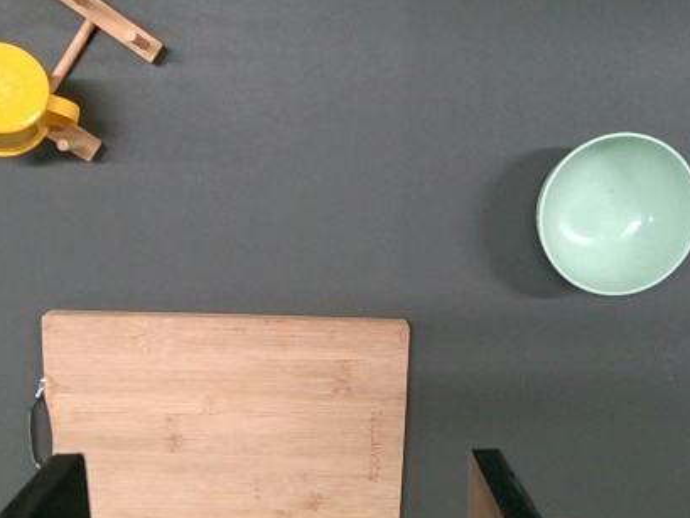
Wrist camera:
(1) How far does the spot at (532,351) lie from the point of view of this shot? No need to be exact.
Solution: I'd say 0.62 metres.
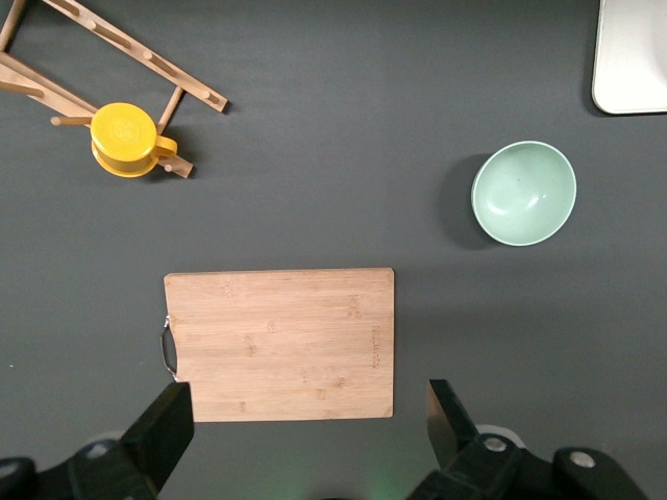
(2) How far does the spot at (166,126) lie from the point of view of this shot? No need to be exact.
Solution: I'd say 0.55 metres.
